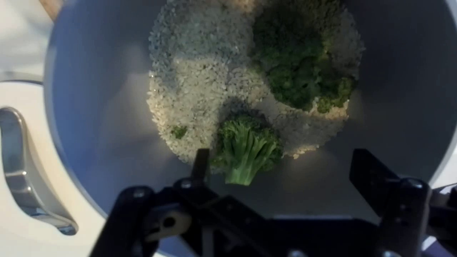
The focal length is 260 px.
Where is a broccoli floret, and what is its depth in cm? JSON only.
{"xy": [245, 154], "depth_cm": 21.8}
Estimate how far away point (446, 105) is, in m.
0.132
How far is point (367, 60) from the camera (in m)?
0.196
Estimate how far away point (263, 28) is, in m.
0.186
